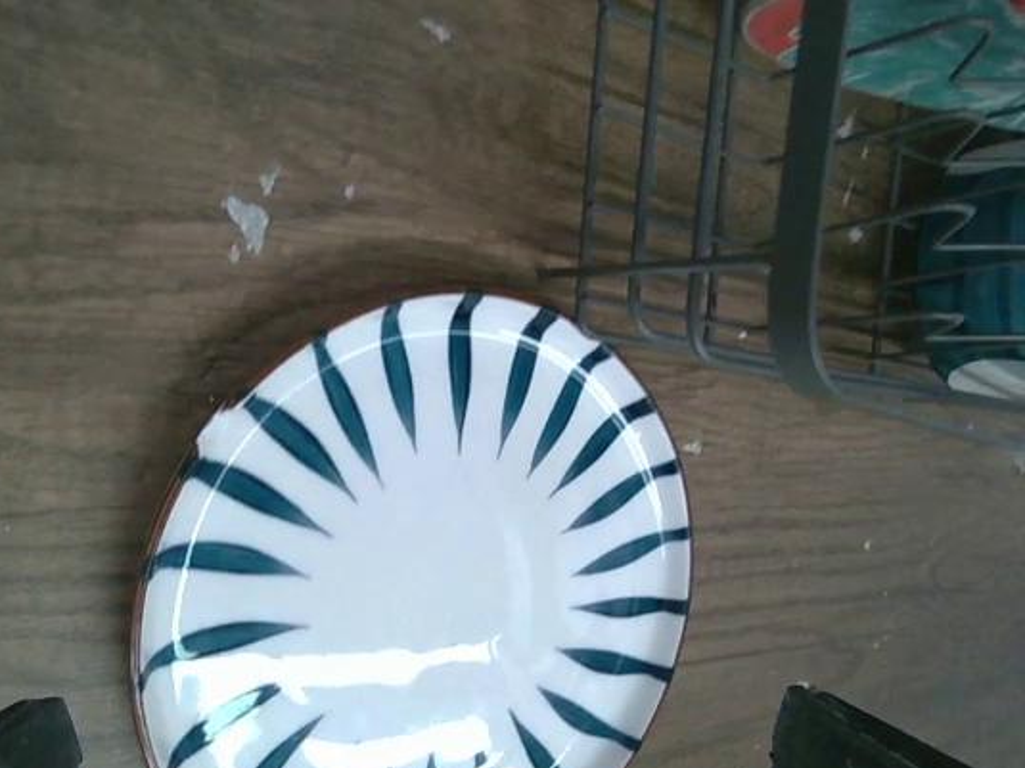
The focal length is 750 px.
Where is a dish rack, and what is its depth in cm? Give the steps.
Position in the image: (776, 269)
Edge pixels: (780, 377), (848, 43)
Span in the image = sqrt((848 - 780)^2 + (377 - 43)^2) = 341 px
True span ≈ 6.7 cm
Depth = focal length * true span / span in the image = 750 * 6.7 / 341 = 14.7 cm
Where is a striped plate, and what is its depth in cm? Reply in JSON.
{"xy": [409, 613], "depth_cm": 24.3}
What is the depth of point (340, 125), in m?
0.218
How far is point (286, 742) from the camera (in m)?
0.225
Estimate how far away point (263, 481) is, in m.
0.210
